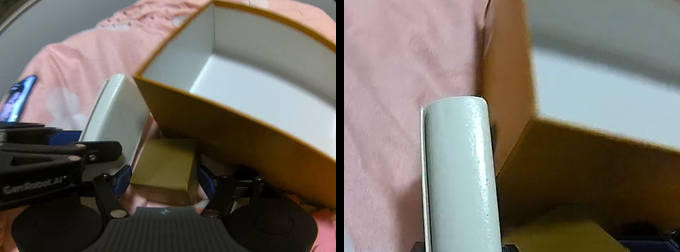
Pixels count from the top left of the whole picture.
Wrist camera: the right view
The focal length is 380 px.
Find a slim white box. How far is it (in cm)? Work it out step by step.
Pixel: (463, 219)
Opposite edges: (424, 230), (499, 225)
Size in pixels = sqrt((499 - 424)^2 + (230 - 225)^2) = 75 px
Physical size ≈ 2.8 cm
Distance from the camera = focal length * physical size / size in pixels = 380 * 2.8 / 75 = 14.2 cm
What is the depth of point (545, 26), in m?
0.365
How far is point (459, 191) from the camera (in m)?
0.140
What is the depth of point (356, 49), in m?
0.265
